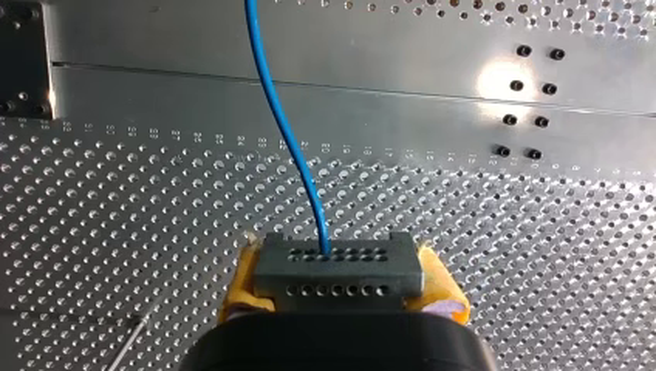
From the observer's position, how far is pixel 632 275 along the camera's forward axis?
0.48 meters

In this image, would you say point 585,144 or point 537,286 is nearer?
point 585,144

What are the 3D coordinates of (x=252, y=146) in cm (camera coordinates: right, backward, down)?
(-7.3, -43.8, -4.9)

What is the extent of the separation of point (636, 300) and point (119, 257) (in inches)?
21.18

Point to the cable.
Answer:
(280, 116)

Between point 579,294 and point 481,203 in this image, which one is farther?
point 579,294

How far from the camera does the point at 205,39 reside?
0.41m

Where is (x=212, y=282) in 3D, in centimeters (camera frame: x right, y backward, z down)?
(-12.1, -48.2, 8.6)

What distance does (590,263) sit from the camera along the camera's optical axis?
47.9 centimetres

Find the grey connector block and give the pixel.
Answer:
(336, 268)

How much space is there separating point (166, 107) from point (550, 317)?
0.44 metres

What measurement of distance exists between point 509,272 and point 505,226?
0.05 metres

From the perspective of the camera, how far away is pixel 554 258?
18.77 inches

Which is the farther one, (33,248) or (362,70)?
(33,248)

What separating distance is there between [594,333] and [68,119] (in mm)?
574

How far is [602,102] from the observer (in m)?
0.43

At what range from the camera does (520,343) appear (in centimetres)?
50.8

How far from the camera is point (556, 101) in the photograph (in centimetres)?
42.7

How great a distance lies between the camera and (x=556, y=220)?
464 mm
